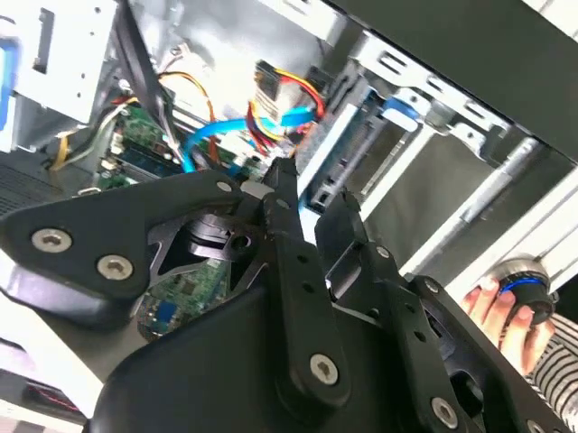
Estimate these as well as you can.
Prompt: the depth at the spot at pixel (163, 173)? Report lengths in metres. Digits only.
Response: 0.328

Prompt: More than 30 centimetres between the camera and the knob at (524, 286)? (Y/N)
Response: Y.

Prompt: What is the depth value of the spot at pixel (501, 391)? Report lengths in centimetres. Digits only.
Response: 8.3

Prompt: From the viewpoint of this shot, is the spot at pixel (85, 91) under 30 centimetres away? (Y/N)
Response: Y.

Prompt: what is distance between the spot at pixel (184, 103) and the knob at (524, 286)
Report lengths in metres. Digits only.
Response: 0.412

